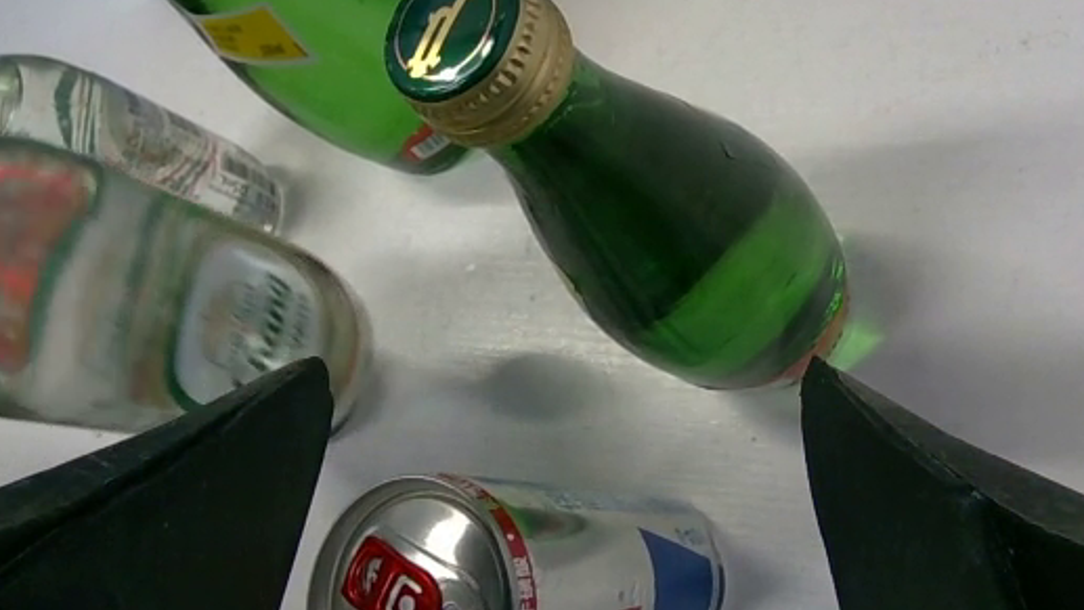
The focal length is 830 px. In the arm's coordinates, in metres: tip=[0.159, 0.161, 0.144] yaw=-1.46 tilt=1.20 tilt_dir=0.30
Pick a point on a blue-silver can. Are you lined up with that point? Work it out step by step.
Blue-silver can: at (512, 592)
Going straight down, the gripper lands at: (771, 448)
Offset right in the picture ≈ -0.017 m
Offset up in the picture ≈ -0.036 m
Picture right, in the arm's axes = (cos(yaw), sin(yaw)) = (cos(-1.46), sin(-1.46)) = (0.111, -0.994)
Picture up, in the arm's axes = (-sin(yaw), cos(yaw)) = (0.994, 0.111)
Move = offset right × picture right + offset up × picture up = -0.017 × (0.111, -0.994) + (-0.036) × (0.994, 0.111) = (-0.038, 0.013) m
New position = tip + move = (0.159, 0.161) + (-0.038, 0.013) = (0.121, 0.174) m
Length of the move = √((-0.038)² + 0.013²) = 0.040 m
Lined up (within 0.02 m)? 0.040 ≥ 0.02, so no
